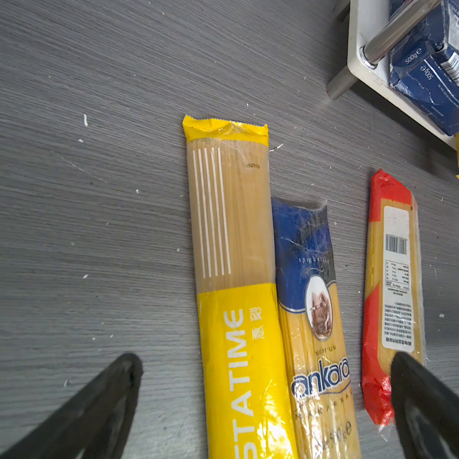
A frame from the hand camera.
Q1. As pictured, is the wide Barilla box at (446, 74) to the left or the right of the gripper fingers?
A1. right

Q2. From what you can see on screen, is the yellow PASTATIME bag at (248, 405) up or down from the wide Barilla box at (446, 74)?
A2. down

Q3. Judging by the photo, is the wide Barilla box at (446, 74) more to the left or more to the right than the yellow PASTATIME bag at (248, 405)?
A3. right

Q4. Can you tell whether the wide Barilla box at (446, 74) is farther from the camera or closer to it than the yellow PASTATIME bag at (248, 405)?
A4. farther

